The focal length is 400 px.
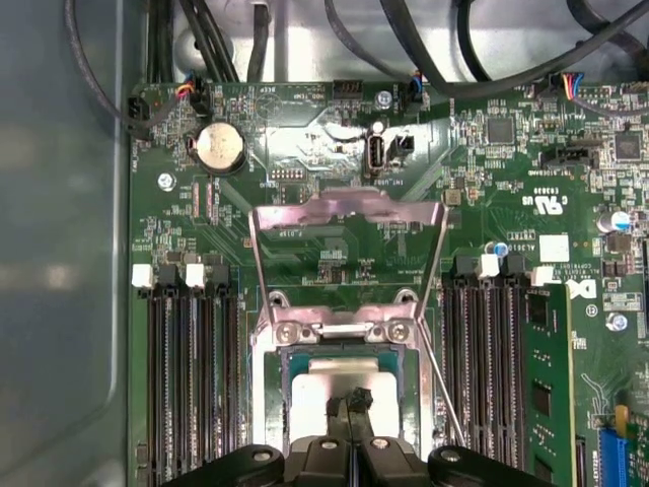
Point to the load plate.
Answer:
[350,213]

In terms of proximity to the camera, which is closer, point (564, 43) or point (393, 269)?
point (393, 269)

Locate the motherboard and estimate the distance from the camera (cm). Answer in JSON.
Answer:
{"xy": [487, 202], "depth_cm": 17.7}

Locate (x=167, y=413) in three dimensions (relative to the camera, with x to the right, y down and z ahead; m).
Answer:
(-0.065, 0.069, 0.167)

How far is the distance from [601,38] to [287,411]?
202 mm

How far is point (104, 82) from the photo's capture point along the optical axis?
15.9 cm

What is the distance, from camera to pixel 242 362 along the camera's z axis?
17.0cm

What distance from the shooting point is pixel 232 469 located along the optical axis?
0.088m

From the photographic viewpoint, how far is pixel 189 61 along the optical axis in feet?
0.633

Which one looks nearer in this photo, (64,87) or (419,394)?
(64,87)

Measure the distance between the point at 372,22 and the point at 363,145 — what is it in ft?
0.220

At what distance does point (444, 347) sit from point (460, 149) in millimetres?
87

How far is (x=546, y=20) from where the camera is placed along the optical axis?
0.643 ft

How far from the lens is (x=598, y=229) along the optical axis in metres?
0.178

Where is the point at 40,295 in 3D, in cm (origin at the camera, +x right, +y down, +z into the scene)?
(-8.6, 1.4, 12.1)

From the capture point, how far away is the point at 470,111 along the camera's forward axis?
17.9cm

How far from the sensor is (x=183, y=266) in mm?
172

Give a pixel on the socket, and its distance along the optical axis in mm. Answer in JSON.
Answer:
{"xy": [266, 396], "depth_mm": 169}

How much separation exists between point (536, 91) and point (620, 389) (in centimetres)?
13.7

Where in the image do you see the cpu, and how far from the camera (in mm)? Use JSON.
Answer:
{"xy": [315, 391], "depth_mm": 163}
